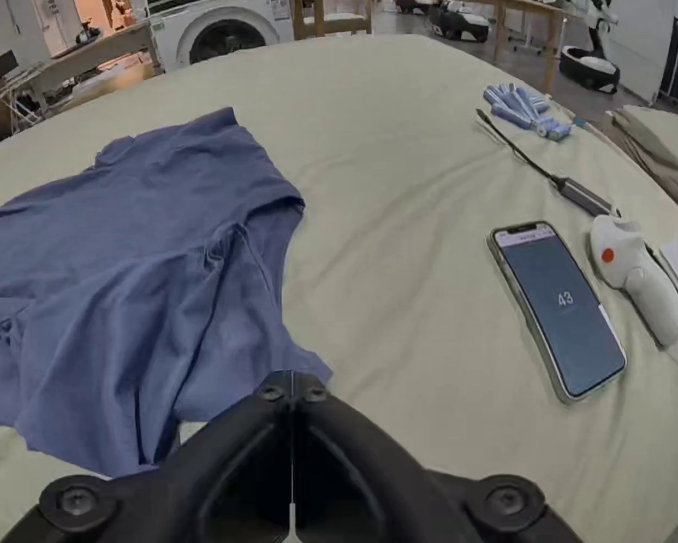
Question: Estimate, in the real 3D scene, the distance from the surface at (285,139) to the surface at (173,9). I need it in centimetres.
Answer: 112.0

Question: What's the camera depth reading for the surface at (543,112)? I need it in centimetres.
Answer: 43.3

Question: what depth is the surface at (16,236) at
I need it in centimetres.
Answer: 24.3

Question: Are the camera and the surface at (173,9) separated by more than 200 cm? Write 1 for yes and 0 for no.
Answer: 0

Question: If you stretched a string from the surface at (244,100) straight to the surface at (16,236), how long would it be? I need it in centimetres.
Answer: 41.5

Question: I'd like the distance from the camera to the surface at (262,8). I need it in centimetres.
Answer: 91.3

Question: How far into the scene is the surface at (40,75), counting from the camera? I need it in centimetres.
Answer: 73.5

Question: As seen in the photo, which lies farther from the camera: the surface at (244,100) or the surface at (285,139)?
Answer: surface at (244,100)

